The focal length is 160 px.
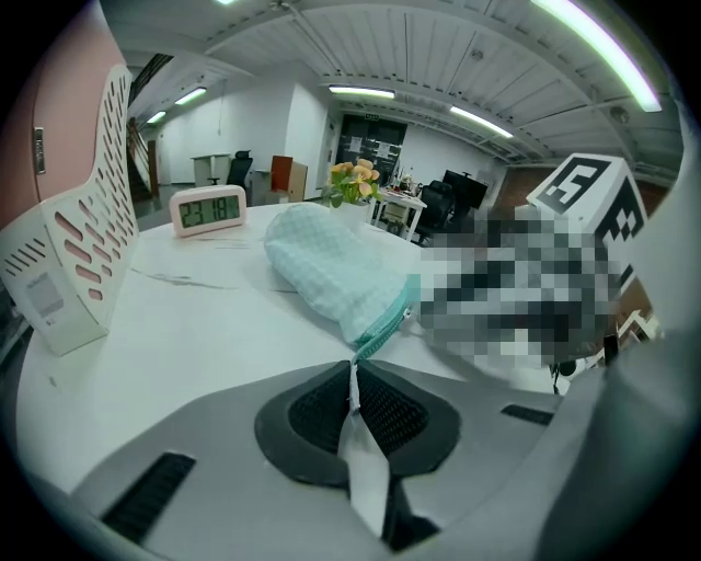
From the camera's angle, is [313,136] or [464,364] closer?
[464,364]

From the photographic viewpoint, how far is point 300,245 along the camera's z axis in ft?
0.569

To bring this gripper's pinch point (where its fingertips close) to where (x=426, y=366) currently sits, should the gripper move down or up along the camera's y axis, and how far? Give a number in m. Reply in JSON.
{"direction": "down", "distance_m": 0.021}

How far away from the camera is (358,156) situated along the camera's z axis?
3783 millimetres

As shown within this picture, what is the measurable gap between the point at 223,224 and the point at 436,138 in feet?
16.226

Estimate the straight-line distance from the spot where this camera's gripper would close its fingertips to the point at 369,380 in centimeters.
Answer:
2.3

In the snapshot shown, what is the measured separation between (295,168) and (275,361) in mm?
3333

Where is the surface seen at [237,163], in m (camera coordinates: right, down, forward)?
(-1.892, -1.939, 2.094)

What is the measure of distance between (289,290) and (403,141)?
4.861 metres

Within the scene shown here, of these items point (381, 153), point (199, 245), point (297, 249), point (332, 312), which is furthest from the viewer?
point (381, 153)

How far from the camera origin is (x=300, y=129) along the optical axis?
238.9cm

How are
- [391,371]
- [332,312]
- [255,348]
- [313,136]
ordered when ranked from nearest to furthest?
[391,371], [255,348], [332,312], [313,136]

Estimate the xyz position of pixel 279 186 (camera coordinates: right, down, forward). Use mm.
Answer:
(-1274, -1678, 2613)

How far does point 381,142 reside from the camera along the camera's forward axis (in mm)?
3499

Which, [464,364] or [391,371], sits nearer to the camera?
[391,371]

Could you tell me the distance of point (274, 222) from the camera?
16.5cm

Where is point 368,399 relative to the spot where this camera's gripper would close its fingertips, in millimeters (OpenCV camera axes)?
(3, 22, -20)

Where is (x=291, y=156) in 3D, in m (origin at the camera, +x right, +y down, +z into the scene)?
(-1.081, -2.284, 2.533)

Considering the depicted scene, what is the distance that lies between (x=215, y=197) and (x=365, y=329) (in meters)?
0.320

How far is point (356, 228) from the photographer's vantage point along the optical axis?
1.036 ft

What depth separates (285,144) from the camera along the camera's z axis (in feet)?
7.370

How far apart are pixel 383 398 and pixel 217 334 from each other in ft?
0.434

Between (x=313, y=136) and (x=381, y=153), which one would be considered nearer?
(x=313, y=136)

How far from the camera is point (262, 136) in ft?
7.176

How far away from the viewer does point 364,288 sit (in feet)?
0.511

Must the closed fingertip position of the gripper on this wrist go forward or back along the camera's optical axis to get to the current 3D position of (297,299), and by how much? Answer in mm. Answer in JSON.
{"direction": "forward", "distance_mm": 52}

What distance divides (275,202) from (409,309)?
9.673 feet
